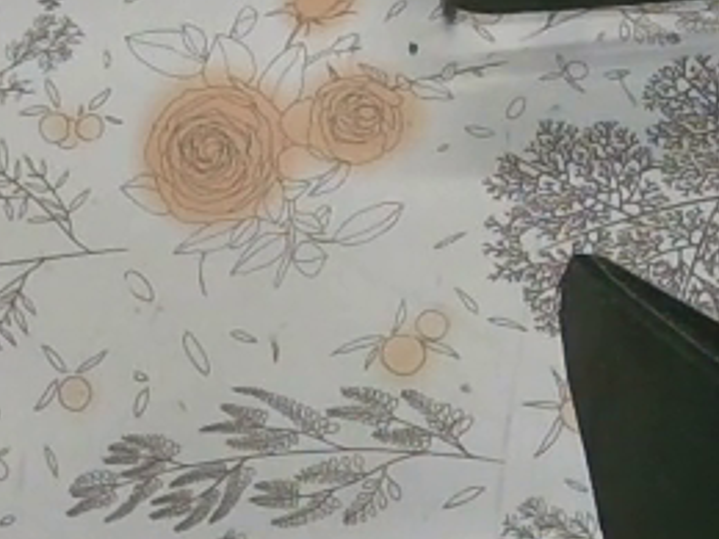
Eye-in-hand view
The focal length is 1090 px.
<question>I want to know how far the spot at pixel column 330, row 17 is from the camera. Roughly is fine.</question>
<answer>The spot at pixel column 330, row 17 has a depth from the camera of 12 inches.</answer>
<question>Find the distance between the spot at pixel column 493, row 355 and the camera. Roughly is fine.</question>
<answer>The spot at pixel column 493, row 355 appears at a camera distance of 11 inches.</answer>
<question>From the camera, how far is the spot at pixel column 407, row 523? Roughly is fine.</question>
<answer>The photo places the spot at pixel column 407, row 523 at a depth of 11 inches.</answer>
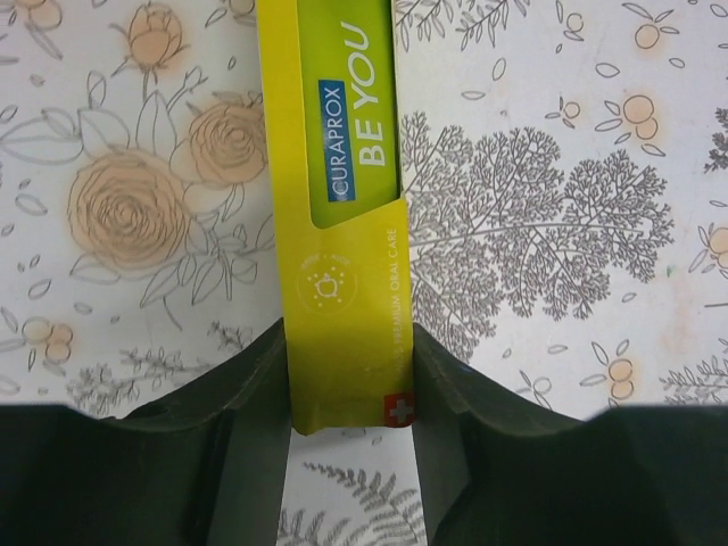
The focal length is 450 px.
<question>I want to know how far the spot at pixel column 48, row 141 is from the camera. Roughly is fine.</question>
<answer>The spot at pixel column 48, row 141 has a depth from the camera of 6 inches.</answer>
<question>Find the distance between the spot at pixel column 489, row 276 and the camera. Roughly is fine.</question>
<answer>The spot at pixel column 489, row 276 appears at a camera distance of 6 inches.</answer>
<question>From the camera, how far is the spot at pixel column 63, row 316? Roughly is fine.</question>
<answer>The photo places the spot at pixel column 63, row 316 at a depth of 6 inches.</answer>
